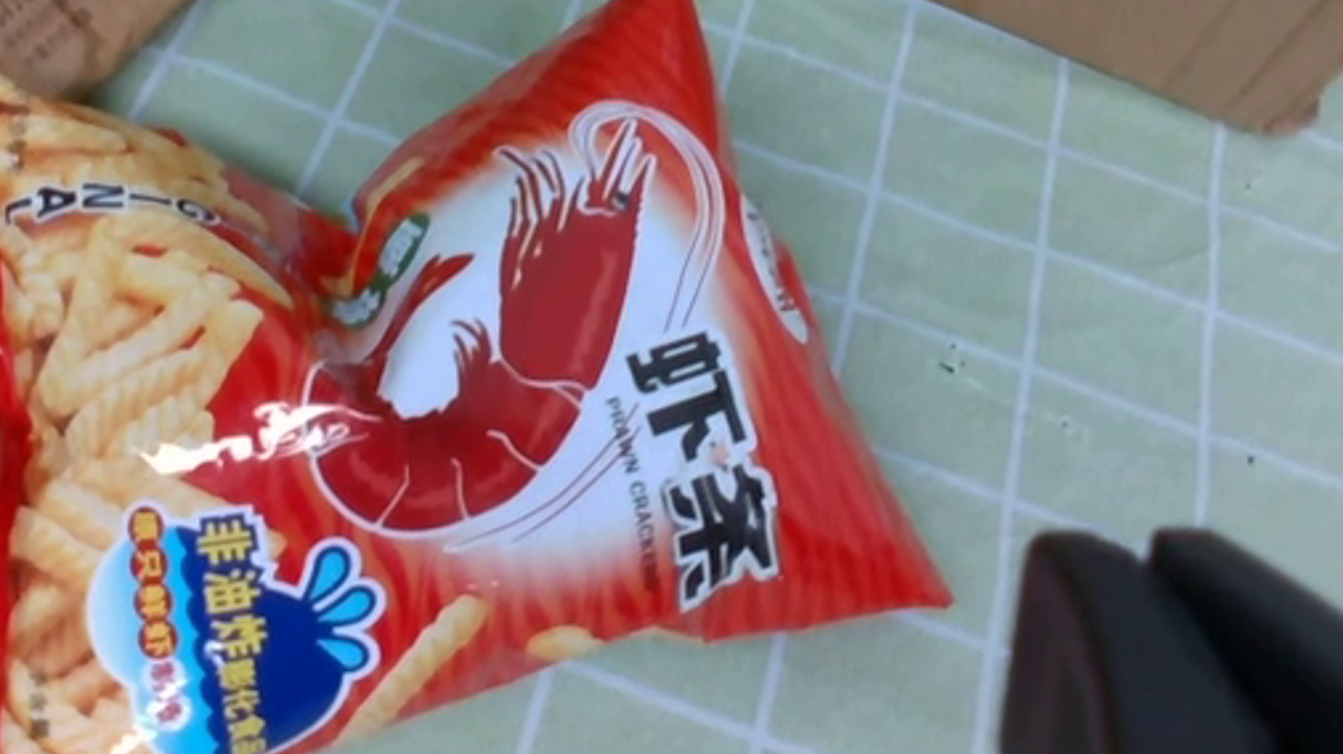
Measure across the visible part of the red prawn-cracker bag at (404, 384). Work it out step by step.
True span: about 17.8 cm
Endpoints: (0, 432), (822, 336)
Span in the image = sqrt((822 - 0)^2 + (432 - 336)^2) = 828 px
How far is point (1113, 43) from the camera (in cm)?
49.0
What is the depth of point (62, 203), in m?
0.321
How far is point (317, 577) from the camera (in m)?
0.299
